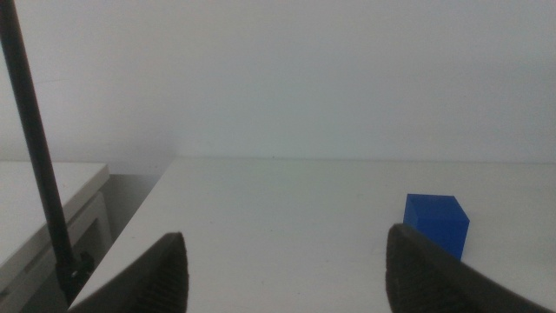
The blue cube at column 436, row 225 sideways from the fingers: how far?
Right by 15.2 cm.
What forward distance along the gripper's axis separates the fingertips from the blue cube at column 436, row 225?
23.5 cm.
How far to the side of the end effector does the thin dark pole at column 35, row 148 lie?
Left by 27.2 cm.
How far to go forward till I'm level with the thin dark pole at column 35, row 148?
31.5 cm.
